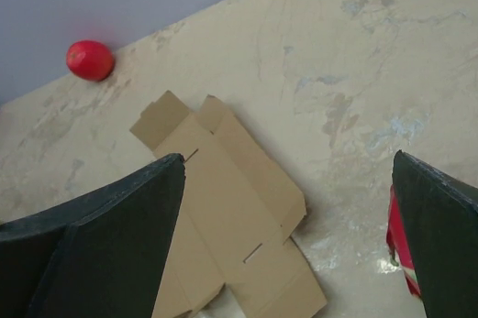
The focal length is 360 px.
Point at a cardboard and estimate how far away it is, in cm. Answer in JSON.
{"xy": [242, 207], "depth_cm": 44.5}
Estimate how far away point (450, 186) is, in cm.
10.3
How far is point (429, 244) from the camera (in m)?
0.109
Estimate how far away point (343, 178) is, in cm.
40.9
